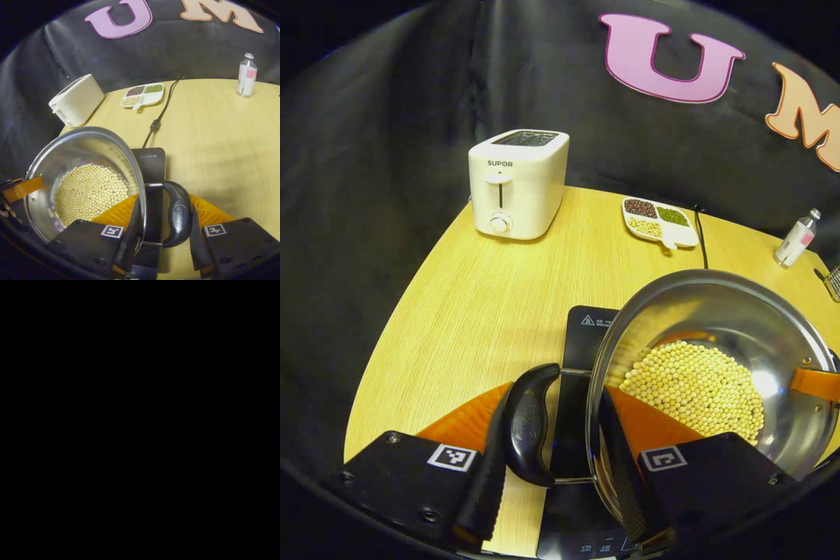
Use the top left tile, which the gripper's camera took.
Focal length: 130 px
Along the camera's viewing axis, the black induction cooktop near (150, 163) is 206 mm out.
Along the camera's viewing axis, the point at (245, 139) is 218 mm out.
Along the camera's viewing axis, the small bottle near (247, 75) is 226 mm out.
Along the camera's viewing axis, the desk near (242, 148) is 208 mm out.
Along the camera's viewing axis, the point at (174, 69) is 446 mm out.
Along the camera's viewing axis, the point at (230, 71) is 363 mm out.
